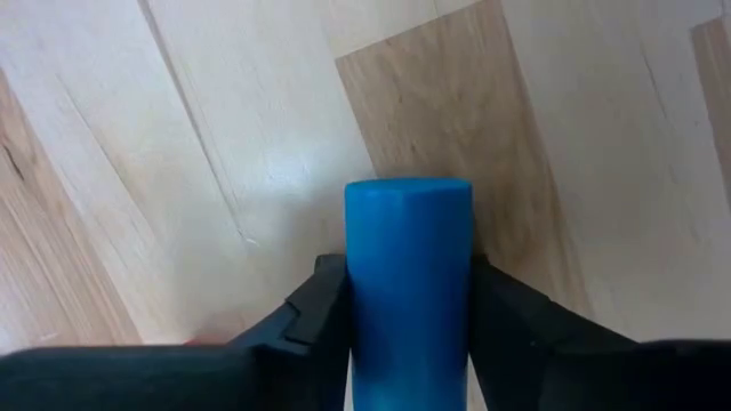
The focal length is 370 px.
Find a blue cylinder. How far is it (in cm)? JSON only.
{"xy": [407, 212], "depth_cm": 7.7}
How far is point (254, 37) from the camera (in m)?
0.09
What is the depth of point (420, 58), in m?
0.09
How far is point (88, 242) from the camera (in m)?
0.10
